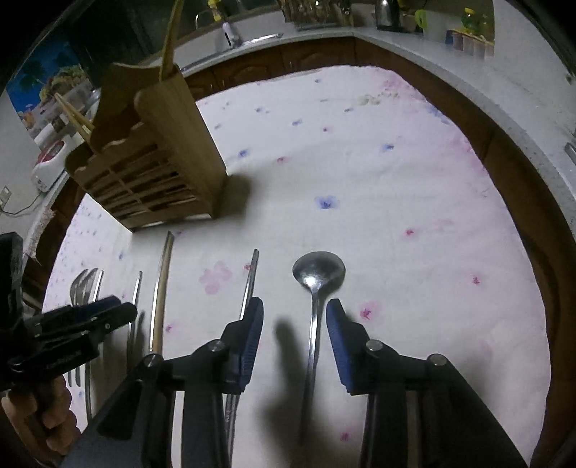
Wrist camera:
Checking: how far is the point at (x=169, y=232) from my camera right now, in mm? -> About 210 mm.
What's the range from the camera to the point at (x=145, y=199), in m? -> About 0.182 m from the camera.
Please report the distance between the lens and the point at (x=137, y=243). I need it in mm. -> The camera is 218 mm from the point at (x=137, y=243).
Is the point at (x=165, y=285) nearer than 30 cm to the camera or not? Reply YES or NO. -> YES
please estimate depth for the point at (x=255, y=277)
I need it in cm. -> Somewhere near 16.3 cm.
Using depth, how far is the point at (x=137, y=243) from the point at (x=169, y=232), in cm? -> Roughly 5.6 cm in a straight line.
